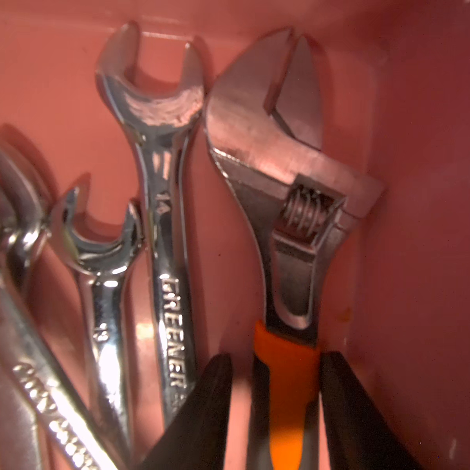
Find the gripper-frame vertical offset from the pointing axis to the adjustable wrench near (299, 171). 0.066 m up.
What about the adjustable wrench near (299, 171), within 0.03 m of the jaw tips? No.
